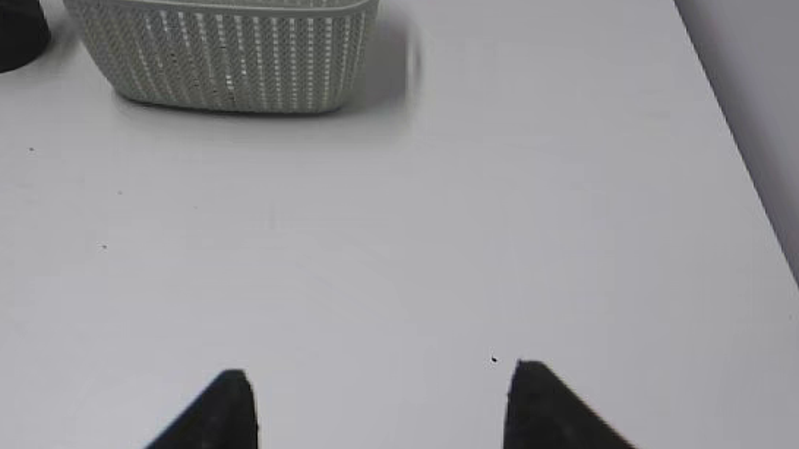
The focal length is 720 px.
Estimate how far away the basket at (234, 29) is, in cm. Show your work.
True size ≈ 18.3 cm
Opposite edges: (79, 30), (370, 30)
Size in pixels = 370 - 79 = 291 px
Depth = focal length · true size / size in pixels = 720 · 18.3 / 291 = 45.3 cm
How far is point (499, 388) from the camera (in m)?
0.379
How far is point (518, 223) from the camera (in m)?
0.453
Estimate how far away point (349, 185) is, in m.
0.467
